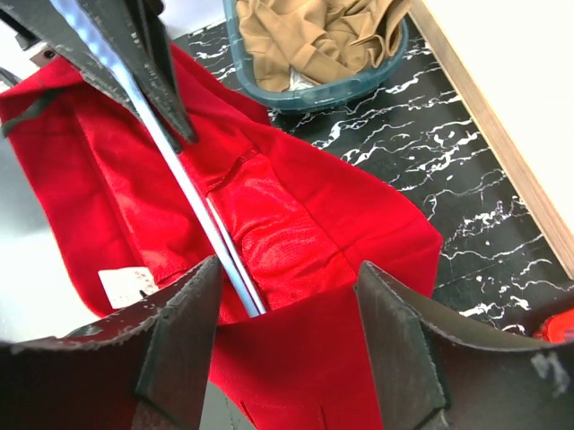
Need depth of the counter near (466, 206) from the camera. Approx. 18.7 inches
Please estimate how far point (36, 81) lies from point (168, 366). Approx. 7.7 inches
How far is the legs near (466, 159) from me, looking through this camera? I can't spot any legs.
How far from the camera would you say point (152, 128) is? Approx. 6.4 inches
